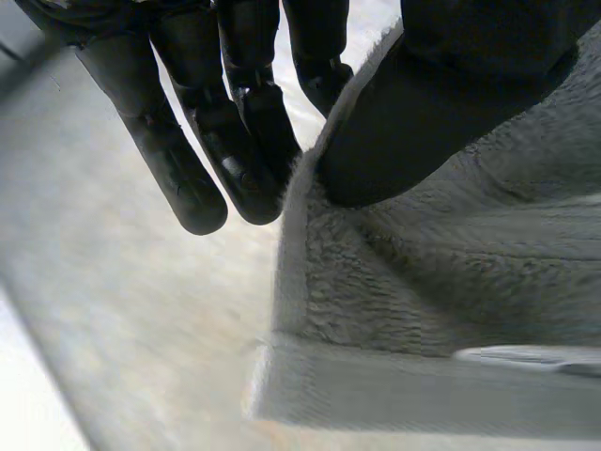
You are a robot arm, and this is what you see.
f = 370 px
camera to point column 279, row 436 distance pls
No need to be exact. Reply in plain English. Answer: Close to 508 mm.
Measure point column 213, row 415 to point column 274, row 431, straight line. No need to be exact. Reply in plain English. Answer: ~96 mm
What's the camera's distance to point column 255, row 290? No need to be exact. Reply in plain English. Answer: Approximately 597 mm.
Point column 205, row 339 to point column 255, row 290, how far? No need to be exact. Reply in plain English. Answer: roughly 111 mm
